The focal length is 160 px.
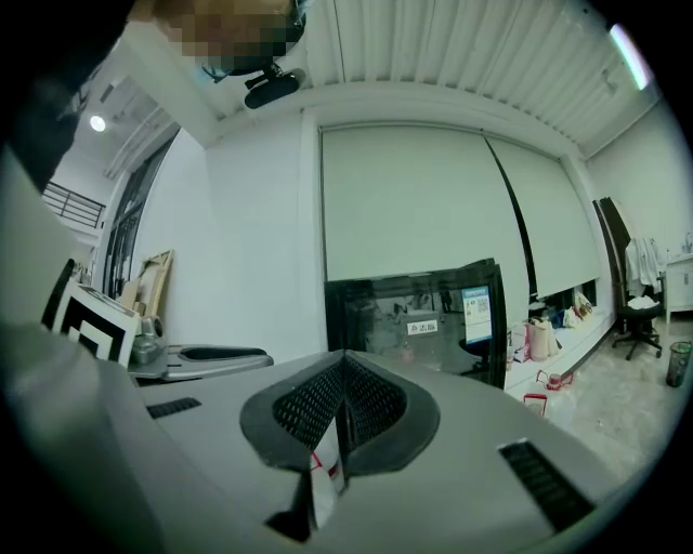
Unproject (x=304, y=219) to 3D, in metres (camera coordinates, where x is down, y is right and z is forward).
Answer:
(-0.336, -0.254, 0.954)

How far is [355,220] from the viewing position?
3.623ft

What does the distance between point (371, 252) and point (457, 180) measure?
99.5cm

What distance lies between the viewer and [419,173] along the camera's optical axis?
1.129 m

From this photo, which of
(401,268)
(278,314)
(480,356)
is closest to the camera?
(480,356)

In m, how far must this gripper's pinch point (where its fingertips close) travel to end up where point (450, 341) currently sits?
0.285

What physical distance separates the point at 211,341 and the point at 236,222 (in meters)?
0.857

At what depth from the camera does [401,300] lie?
30.1cm

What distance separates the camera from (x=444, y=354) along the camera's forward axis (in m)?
0.275

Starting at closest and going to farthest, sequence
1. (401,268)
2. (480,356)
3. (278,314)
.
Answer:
1. (480,356)
2. (278,314)
3. (401,268)

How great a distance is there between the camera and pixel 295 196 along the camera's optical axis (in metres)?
1.004

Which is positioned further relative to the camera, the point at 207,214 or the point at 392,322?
the point at 207,214

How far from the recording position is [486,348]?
0.870 feet

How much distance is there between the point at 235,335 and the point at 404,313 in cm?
107.2

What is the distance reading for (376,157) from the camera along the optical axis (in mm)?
1178

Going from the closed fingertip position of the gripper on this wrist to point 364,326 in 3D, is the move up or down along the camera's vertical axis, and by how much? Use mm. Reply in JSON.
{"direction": "down", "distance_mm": 46}

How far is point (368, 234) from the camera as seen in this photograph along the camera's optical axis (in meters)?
1.083

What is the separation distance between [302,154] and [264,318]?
1.185 metres

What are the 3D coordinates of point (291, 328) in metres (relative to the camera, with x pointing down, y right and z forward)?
(0.311, -0.313, 0.886)

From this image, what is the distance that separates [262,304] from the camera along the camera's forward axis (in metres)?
0.915

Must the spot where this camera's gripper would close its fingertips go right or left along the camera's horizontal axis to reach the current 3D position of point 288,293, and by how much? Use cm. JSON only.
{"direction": "left", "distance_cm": 32.9}

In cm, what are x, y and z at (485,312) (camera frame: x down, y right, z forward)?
(8.0, 29.1, 27.7)

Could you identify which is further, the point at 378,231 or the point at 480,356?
the point at 378,231

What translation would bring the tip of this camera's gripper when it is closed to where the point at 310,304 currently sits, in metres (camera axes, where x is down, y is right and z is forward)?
(0.114, -0.191, 0.766)

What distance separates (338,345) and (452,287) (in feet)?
0.829

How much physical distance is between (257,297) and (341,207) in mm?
831

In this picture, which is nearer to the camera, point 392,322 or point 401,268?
point 392,322
